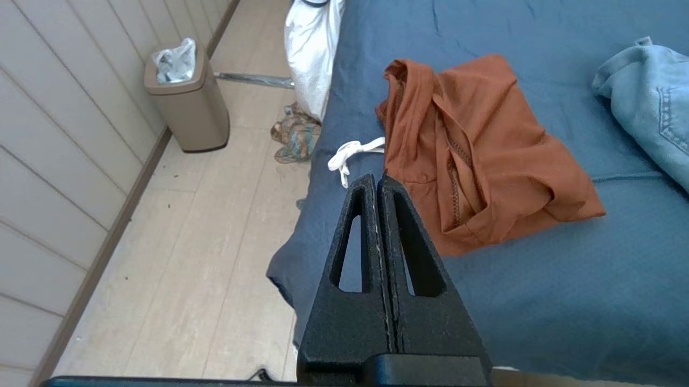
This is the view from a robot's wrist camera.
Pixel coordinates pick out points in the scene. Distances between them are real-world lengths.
how far away is pixel [259, 21] from pixel [82, 234] Estimated: 118.5 cm.
From where this photo was taken, how far away is pixel [82, 234]? Roughly 98.3 cm.
Pixel [259, 21] — depth? Depth: 163.4 cm.
